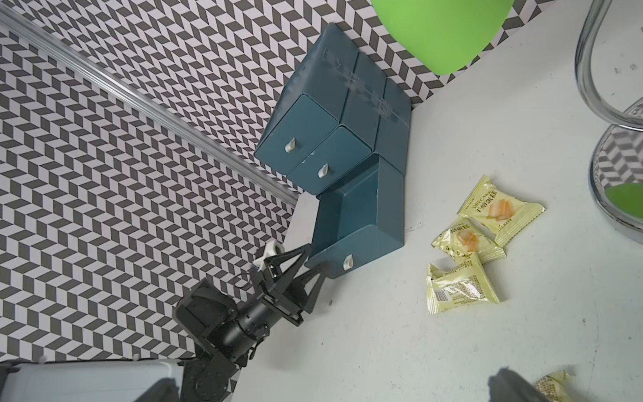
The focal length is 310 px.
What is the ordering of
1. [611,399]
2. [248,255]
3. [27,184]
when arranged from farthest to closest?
[248,255] > [27,184] > [611,399]

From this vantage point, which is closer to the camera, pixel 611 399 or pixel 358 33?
pixel 611 399

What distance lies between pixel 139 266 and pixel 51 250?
18.0cm

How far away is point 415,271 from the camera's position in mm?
419

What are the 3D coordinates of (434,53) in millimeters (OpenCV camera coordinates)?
(89, -109, 254)

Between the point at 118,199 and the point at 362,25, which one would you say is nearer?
the point at 362,25

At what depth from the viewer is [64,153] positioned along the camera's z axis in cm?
73.9

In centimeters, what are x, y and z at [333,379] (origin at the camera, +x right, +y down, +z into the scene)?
(1.7, 23.4, 44.0)

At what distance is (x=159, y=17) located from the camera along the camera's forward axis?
652mm

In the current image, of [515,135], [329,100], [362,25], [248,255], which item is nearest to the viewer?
[515,135]

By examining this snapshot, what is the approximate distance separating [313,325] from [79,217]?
610mm

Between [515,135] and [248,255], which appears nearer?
[515,135]

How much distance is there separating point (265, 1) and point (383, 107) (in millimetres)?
287

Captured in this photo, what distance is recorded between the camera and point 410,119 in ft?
2.094

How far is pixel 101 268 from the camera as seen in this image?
0.719m

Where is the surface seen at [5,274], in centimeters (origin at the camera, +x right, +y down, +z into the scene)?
(-64.4, 13.8, 61.2)

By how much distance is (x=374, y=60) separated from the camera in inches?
24.69

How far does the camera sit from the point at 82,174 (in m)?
0.749

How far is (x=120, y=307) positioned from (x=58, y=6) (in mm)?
650

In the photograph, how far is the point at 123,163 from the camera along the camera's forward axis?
81.4 centimetres

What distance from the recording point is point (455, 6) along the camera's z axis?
0.233 m

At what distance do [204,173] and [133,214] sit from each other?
0.227m

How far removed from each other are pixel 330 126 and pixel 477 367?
356mm
